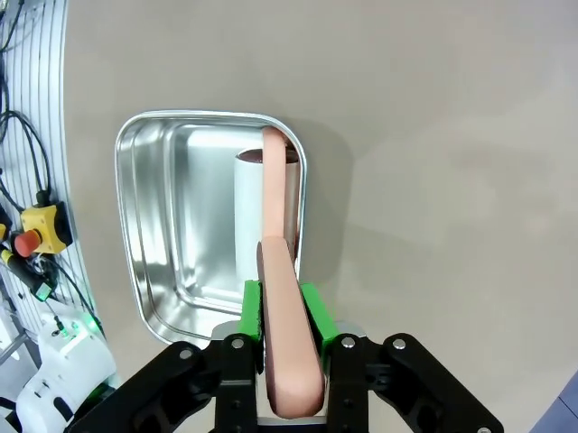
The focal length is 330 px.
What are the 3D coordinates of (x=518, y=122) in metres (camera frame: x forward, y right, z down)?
(0.190, 0.167, -0.073)

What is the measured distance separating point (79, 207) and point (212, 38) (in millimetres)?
210

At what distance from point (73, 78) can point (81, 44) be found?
0.107 feet

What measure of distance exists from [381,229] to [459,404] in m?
0.172

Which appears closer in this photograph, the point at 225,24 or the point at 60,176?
the point at 225,24

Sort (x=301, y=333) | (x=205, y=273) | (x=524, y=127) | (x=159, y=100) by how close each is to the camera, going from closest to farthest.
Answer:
(x=301, y=333) → (x=524, y=127) → (x=159, y=100) → (x=205, y=273)

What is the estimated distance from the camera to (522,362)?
0.853ft

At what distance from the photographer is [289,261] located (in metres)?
0.155

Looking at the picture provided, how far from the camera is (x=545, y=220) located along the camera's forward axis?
20.9 cm

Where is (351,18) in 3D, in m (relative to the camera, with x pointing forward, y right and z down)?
(0.189, 0.042, -0.138)

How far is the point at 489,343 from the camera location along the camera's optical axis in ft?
0.849

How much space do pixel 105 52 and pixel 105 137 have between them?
77mm

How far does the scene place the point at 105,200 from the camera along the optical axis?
277mm

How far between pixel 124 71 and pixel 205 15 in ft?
0.275

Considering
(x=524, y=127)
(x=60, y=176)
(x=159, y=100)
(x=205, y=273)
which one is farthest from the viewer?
(x=60, y=176)

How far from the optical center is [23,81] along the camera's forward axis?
1.308ft

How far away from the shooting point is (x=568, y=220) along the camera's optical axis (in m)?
0.204

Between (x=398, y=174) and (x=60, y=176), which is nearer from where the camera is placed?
(x=398, y=174)

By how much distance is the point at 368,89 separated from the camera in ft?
0.675

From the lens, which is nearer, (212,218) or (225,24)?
(225,24)

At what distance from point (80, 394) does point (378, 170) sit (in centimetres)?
64.3

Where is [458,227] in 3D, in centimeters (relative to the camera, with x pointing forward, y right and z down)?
(22.8, 12.8, 0.4)

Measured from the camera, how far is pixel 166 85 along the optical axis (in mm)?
228
